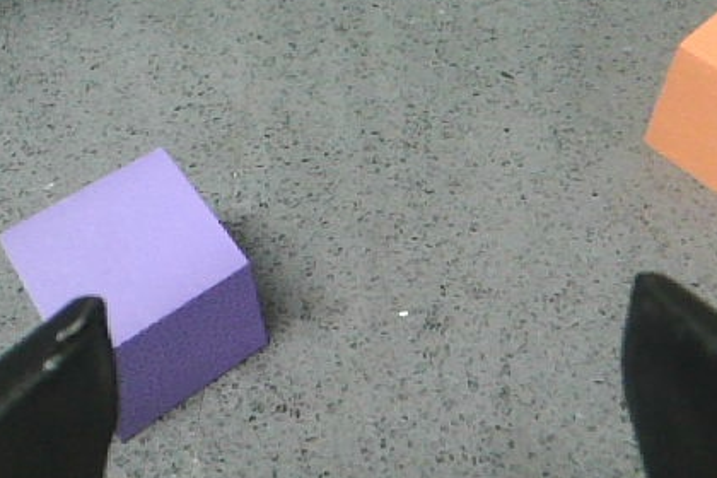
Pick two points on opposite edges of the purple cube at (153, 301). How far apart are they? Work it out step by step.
True size ≈ 8.1 cm
Opposite edges: (81, 190), (206, 383)
Size in pixels = sqrt((206 - 81)^2 + (383 - 190)^2) = 230 px
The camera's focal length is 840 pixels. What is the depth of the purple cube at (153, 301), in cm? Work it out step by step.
Distance from the camera = focal length * true size / size in pixels = 840 * 8.1 / 230 = 29.6 cm
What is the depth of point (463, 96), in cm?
39.3
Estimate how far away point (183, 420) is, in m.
0.30
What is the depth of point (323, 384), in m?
0.31
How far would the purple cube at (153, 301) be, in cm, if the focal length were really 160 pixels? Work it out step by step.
Distance from the camera = focal length * true size / size in pixels = 160 * 8.1 / 230 = 5.6 cm
